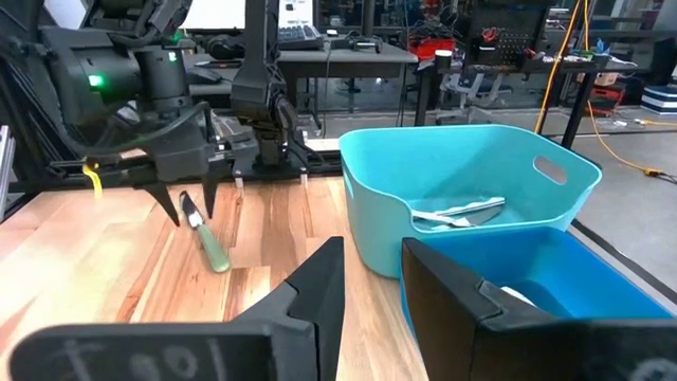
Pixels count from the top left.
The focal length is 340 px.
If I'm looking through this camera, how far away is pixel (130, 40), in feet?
1.0ft
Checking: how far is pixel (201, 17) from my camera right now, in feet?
8.7ft
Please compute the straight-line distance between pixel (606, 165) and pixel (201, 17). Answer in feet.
11.2ft
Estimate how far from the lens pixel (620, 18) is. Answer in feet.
12.4ft
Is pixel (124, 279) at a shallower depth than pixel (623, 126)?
yes
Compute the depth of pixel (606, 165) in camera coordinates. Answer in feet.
8.9ft
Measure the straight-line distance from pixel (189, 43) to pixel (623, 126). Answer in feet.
14.3ft
